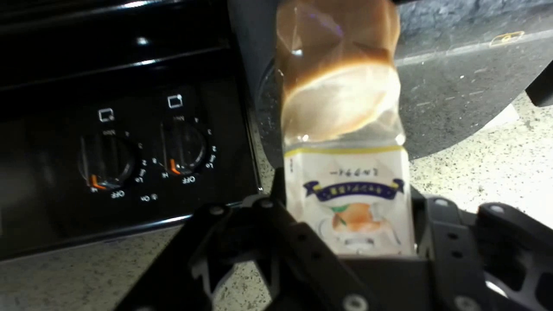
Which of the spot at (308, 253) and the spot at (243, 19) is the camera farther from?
spot at (243, 19)

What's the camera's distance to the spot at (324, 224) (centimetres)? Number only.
13.5

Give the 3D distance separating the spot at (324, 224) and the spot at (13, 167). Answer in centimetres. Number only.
35.8

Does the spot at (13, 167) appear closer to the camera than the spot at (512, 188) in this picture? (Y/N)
Y.

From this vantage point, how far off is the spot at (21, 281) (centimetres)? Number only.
42.7

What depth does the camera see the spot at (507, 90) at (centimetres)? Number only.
29.5

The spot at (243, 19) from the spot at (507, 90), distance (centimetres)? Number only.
25.0

